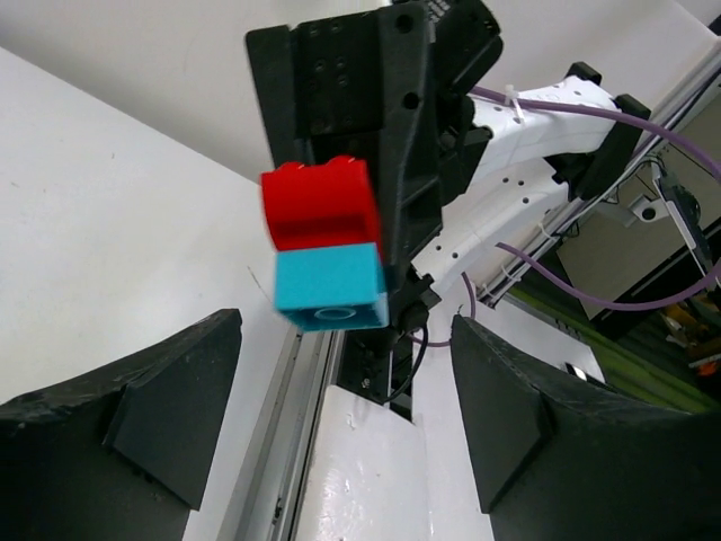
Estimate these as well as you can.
**Q: distance between the surface at (395, 222) and the surface at (27, 254)?
1. 1798 millimetres
2. 476 millimetres
3. 3495 millimetres
4. 925 millimetres**
2

**Which one is more distant from the lens: the surface at (116, 148) or the surface at (659, 253)?
1. the surface at (659, 253)
2. the surface at (116, 148)**
1

**Say the depth of the surface at (27, 254).
1. 466 millimetres
2. 294 millimetres
3. 738 millimetres**
1

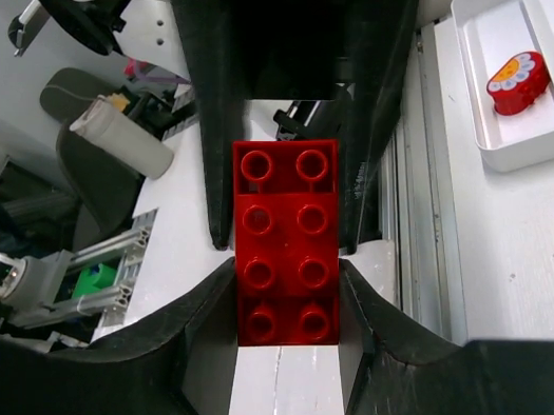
**Q: distance between the surface at (89, 76) and the surface at (482, 79)?
1. 2843 millimetres
2. 5137 millimetres
3. 9282 millimetres
4. 16770 millimetres**
1

**Which one is more distant from the lens: the surface at (67, 72) or the surface at (511, 271)?
1. the surface at (67, 72)
2. the surface at (511, 271)**
1

**Say the depth of the surface at (482, 79).
1. 873 millimetres
2. 483 millimetres
3. 1578 millimetres**
2

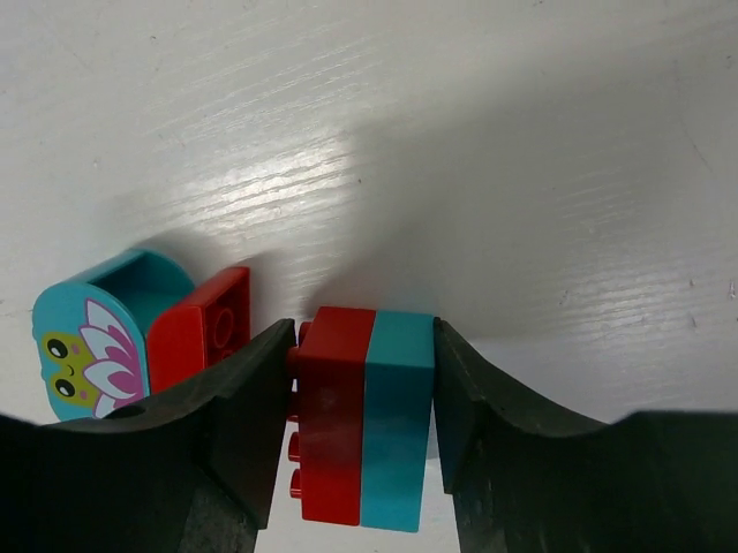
**Q: distance between the surface at (633, 23) and the surface at (700, 115)?
1. 18 millimetres
2. 49 millimetres
3. 29 millimetres**
3

**Which one is more distant from the lens: the surface at (6, 375) or the surface at (482, 336)?
1. the surface at (6, 375)
2. the surface at (482, 336)**
1

**Say the depth of the surface at (633, 23).
1. 110 millimetres
2. 420 millimetres
3. 57 millimetres
4. 215 millimetres**
1

